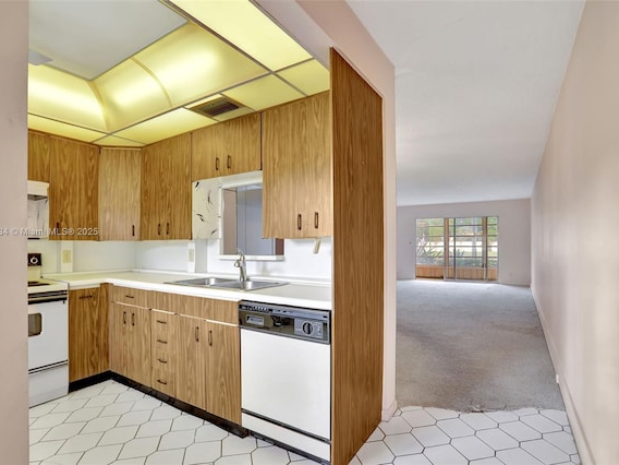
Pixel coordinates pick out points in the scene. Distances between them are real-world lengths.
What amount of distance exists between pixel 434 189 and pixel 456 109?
4726 millimetres

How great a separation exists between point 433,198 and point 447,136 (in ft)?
17.9

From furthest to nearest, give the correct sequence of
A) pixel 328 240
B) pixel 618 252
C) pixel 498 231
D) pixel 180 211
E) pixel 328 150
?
pixel 498 231 → pixel 180 211 → pixel 328 240 → pixel 328 150 → pixel 618 252

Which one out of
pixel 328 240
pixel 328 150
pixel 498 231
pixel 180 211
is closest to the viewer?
pixel 328 150

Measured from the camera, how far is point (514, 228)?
31.2 ft

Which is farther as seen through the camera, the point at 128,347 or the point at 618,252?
the point at 128,347

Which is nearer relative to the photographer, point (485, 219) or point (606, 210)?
point (606, 210)

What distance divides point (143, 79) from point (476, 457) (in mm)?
3265

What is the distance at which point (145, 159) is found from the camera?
3.41 metres

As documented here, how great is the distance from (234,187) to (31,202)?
5.77 ft

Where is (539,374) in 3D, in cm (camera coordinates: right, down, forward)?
(206, 127, 301)

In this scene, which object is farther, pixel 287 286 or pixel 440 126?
pixel 440 126

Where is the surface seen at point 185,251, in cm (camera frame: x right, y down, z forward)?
(-130, 20, 351)

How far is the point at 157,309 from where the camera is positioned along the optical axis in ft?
8.51

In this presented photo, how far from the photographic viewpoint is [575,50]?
205 cm

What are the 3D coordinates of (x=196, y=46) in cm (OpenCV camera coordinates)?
(-69, -114, 205)

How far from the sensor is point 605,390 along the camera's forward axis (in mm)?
1440

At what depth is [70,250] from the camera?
131 inches

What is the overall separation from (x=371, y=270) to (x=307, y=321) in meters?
0.56

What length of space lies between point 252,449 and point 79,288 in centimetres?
200

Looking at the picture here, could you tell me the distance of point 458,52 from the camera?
88.0 inches

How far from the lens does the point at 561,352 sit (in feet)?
9.01

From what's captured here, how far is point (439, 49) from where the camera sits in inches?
86.4
